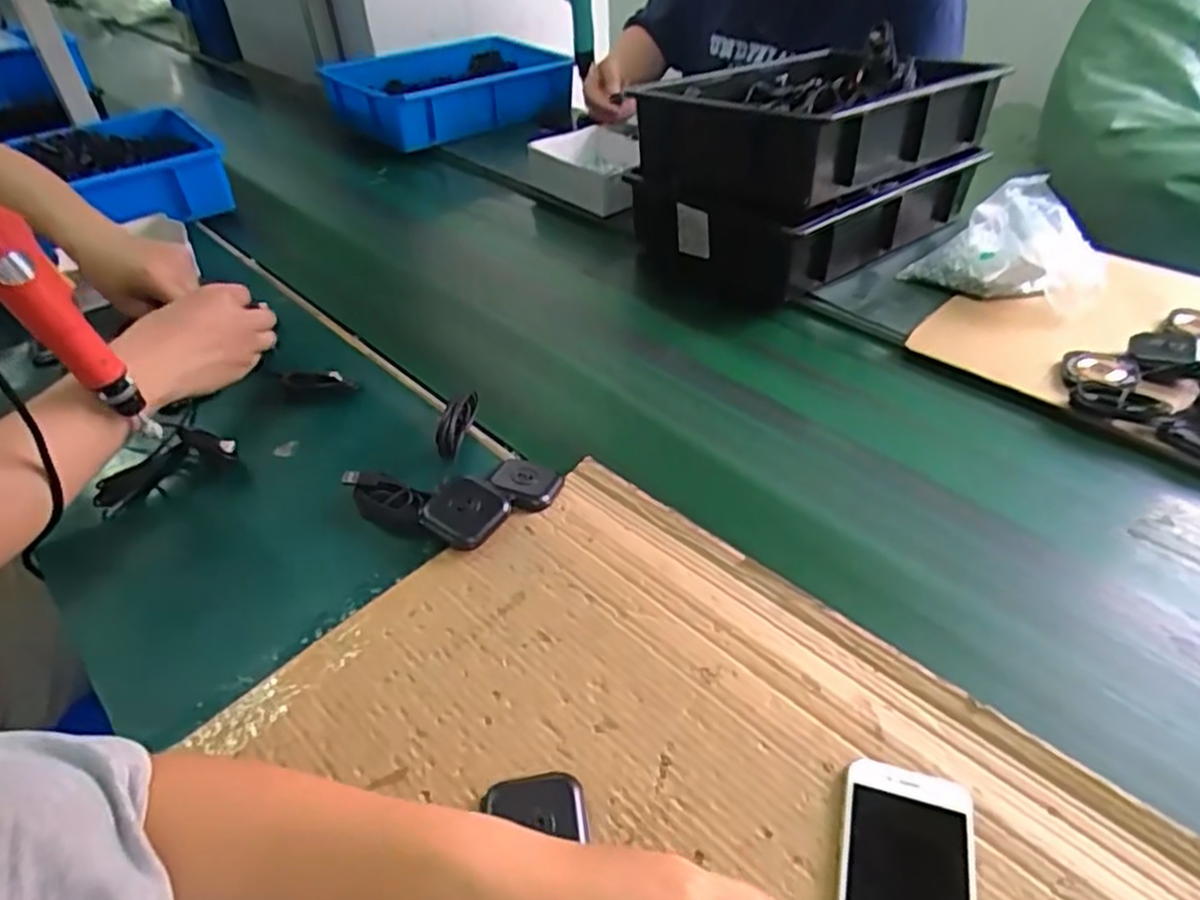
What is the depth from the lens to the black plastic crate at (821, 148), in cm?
88.1
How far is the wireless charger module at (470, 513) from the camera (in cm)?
56.7
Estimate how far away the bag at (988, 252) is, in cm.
84.2
